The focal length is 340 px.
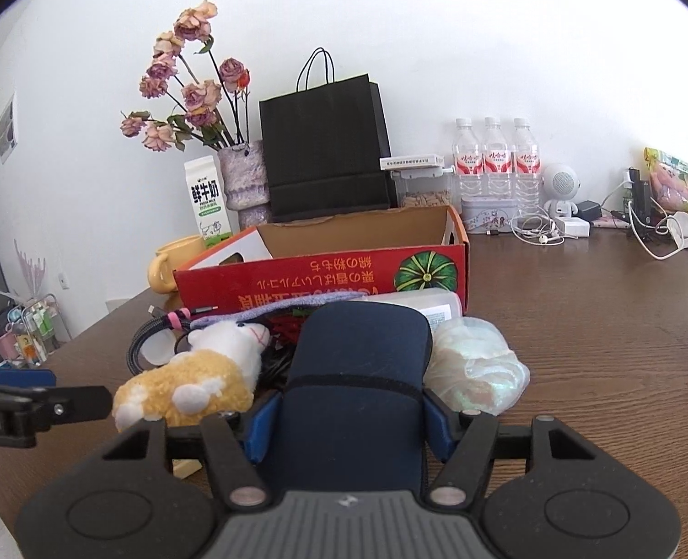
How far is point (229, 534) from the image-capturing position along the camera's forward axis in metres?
0.040

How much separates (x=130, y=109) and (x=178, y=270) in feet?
2.931

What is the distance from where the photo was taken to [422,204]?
626mm

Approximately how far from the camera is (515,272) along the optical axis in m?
0.401

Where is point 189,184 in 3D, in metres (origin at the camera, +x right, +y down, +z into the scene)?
(-0.342, -0.218, 0.683)

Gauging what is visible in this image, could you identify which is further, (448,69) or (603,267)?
(448,69)

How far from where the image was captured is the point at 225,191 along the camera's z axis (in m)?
0.734

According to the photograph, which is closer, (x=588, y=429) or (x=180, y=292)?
(x=588, y=429)

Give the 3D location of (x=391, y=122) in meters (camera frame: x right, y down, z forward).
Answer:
(0.103, -0.352, 0.699)

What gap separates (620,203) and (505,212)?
13.18 inches

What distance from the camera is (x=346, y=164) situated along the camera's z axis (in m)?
0.651

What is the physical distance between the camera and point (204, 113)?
60.1cm

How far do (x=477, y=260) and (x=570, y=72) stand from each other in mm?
551

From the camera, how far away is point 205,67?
2.466 feet

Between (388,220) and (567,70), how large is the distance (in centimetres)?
57.5

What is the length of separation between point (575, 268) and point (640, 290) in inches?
4.06

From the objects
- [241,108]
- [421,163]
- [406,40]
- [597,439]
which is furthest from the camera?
[241,108]

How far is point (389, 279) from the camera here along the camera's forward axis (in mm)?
317

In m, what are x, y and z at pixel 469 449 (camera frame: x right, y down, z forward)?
(0.029, 0.039, 0.069)

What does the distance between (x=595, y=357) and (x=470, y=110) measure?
608 mm

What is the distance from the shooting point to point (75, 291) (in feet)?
4.188

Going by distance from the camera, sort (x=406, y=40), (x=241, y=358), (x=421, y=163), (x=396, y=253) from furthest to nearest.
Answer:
(x=406, y=40) → (x=421, y=163) → (x=396, y=253) → (x=241, y=358)
